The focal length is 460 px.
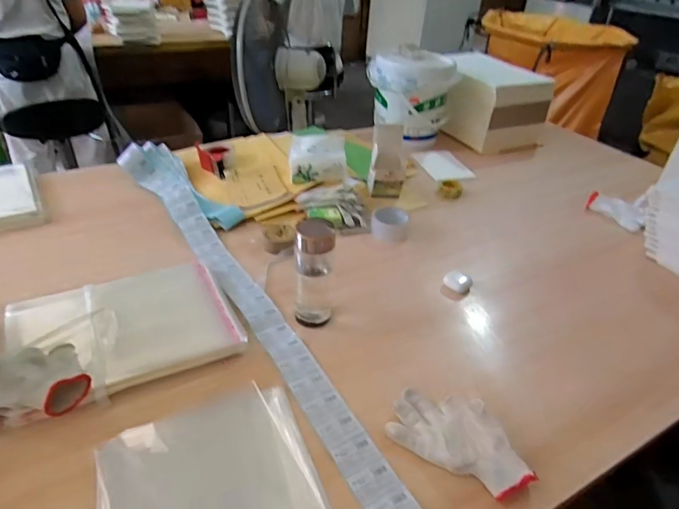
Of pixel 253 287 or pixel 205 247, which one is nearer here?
pixel 253 287

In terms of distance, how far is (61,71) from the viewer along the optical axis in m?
1.97

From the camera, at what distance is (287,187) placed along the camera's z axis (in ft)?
3.80

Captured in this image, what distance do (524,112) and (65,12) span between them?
6.257 feet

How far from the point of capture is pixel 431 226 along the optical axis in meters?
1.08

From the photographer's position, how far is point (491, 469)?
22.04 inches

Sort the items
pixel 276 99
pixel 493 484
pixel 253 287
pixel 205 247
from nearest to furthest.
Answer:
1. pixel 493 484
2. pixel 253 287
3. pixel 205 247
4. pixel 276 99

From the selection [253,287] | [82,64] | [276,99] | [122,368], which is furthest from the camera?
[82,64]

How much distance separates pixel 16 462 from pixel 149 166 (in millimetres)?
768

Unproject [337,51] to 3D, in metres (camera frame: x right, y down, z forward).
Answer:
(-0.014, -1.128, 2.530)

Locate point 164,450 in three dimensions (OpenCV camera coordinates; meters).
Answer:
(-0.227, 0.254, 0.590)

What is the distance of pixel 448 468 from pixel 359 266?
433 millimetres

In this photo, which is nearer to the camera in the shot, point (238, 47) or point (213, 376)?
point (213, 376)

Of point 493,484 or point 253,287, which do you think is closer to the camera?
point 493,484

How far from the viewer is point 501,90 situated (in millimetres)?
1367

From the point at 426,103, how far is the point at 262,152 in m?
0.53

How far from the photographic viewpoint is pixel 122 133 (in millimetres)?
2482

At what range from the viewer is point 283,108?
1.57 meters

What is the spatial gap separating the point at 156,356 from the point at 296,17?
2226 mm

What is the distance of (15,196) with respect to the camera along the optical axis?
102.4cm

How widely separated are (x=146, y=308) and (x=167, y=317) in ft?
0.14

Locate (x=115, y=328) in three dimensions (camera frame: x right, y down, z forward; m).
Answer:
(-0.355, 0.117, 0.722)

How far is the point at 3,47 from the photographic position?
6.025 ft
